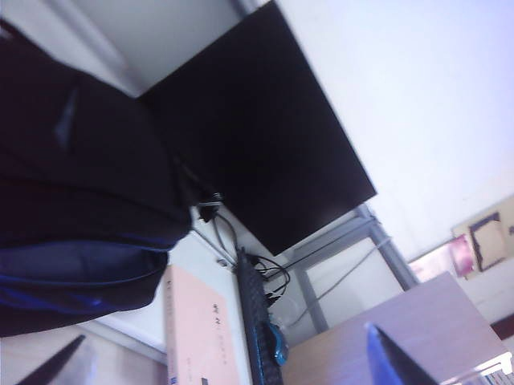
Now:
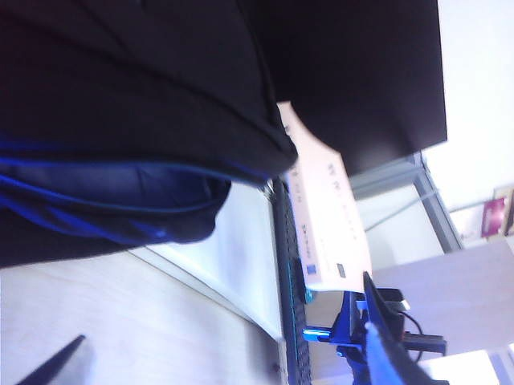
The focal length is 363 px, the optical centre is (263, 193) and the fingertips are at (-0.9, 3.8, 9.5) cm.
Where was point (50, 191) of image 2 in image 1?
[2, 274]
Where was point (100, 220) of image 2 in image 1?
[43, 294]
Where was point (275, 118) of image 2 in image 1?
[182, 200]
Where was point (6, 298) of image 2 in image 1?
out of view
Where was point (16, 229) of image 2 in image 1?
out of view
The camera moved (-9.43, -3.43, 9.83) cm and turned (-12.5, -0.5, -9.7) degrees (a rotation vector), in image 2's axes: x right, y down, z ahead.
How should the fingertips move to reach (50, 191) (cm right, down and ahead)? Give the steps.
Same point in image 1: (2, 274)
Lens distortion: small
Corrected for the turn = (2, 274) rotated by (12.5, 0.5, 9.7) degrees = (7, 150)
Shift in x = 7 − 50 = -43 px
Pixels from centre = 7 − 263 = -256 px
Depth = (focal length × move right − pixels from centre × move ahead) / shift = (363 × (-9.43) − (-256) × 9.83) / (-43) = (-3423.09 − (-2516.48)) / (-43) = -906.61 / (-43) = 21.1 cm
Right of the camera ≈ -12.2 cm
Down from the camera ≈ -0.1 cm
From the fingertips = (right, down, depth) − fingertips = (-12.2, -0.1, 21.1) − (-0.9, 3.8, 9.5) = (-11.3, -3.9, 11.6) cm
Would the fingertips close on that exact spot? no
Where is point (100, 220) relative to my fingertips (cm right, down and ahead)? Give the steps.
Same point in image 1: (43, 294)
Lens distortion: small
Corrected for the turn = (43, 294) rotated by (12.5, 0.5, 9.7) degrees = (46, 176)
Shift in x = 46 − 100 = -54 px
Pixels from centre = 46 − 263 = -217 px
Depth = (focal length × move right − pixels from centre × move ahead) / shift = (363 × (-9.43) − (-217) × 9.83) / (-54) = (-3423.09 − (-2133.11)) / (-54) = -1289.98 / (-54) = 23.9 cm
Right of the camera = (x − centre x) × depth / focal length = (100 − 263) × 23.9 / 363 = -10.7 cm
Down from the camera = (y − centre y) × depth / focal length = (220 − 193) × 23.9 / 363 = 1.8 cm
From the fingertips = (right, down, depth) − fingertips = (-10.7, 1.8, 23.9) − (-0.9, 3.8, 9.5) = (-9.8, -2.0, 14.4) cm
Would the fingertips close on that exact spot? no
